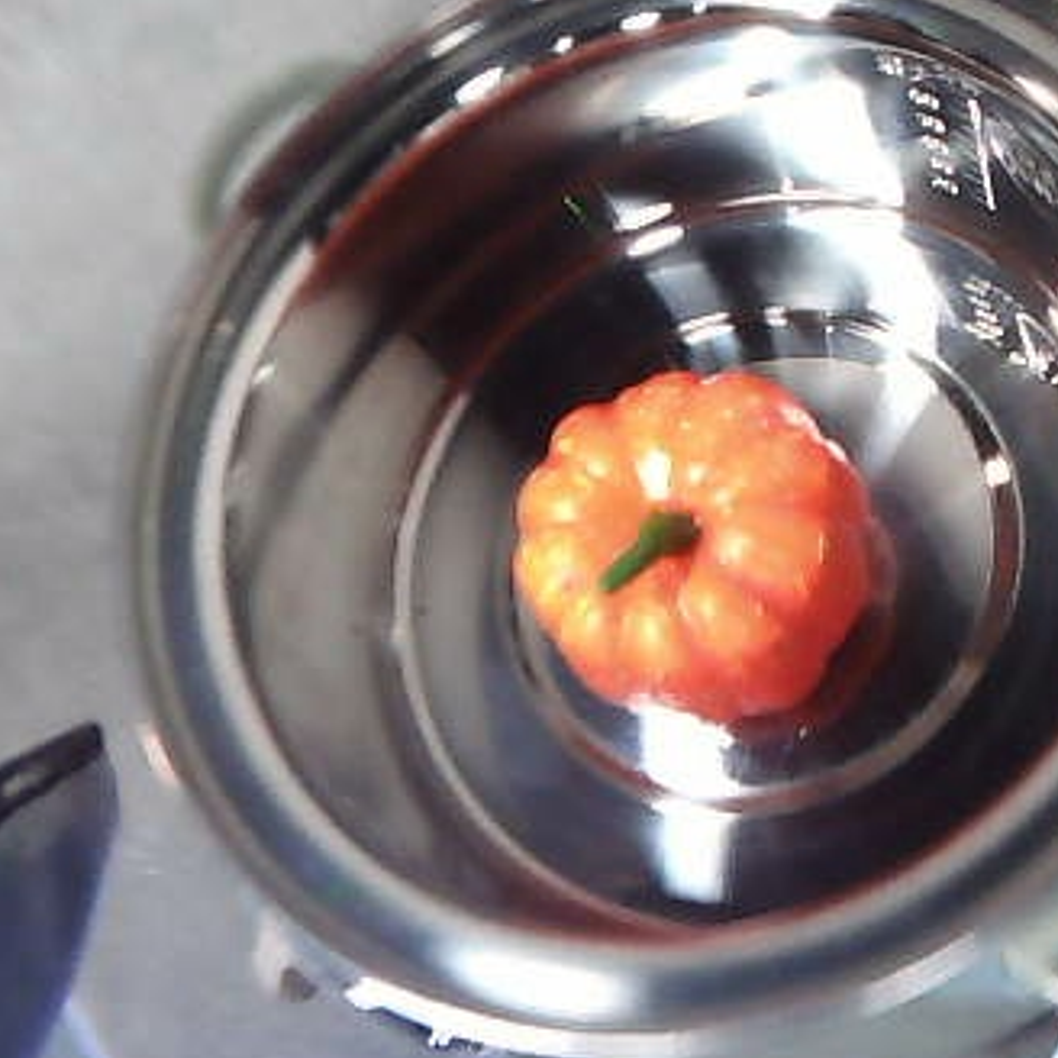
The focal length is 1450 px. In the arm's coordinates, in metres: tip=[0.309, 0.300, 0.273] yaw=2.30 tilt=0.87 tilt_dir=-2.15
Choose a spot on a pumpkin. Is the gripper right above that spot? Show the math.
Pumpkin: at (691, 540)
Spot straight below the gripper: (825, 959)
Error right in the image ≈ -0.027 m
Error up in the image ≈ 0.088 m
Image right, in the arm's axes = (cos(yaw), sin(yaw)) = (cos(2.30), sin(2.30)) = (-0.666, 0.746)
Image up, in the arm's axes = (-sin(yaw), cos(yaw)) = (-0.746, -0.666)
Move = error right · image right + error up · image up = -0.027 · (-0.666, 0.746) + 0.088 · (-0.746, -0.666) = (-0.048, -0.079) m
Goal = tip + move = (0.309, 0.300) + (-0.048, -0.079) = (0.261, 0.221) m
Length of the move = √((-0.048)² + (-0.079)²) = 0.092 m
Lined up (within 0.02 m)? 0.092 ≥ 0.02, so no
